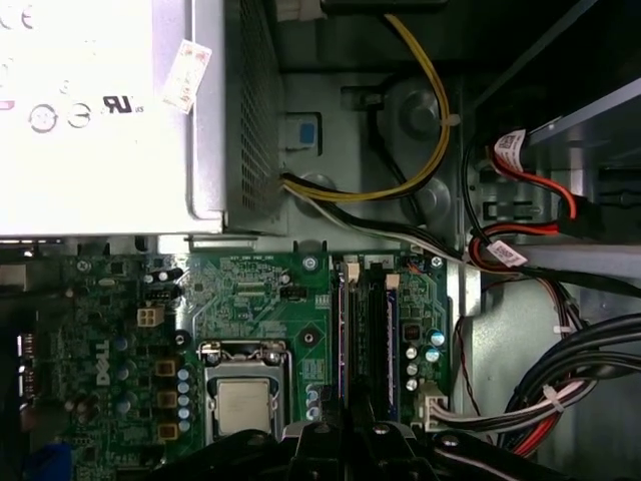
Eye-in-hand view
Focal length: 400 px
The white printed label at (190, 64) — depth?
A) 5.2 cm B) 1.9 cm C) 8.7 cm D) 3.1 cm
C
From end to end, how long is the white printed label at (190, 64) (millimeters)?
15 mm.
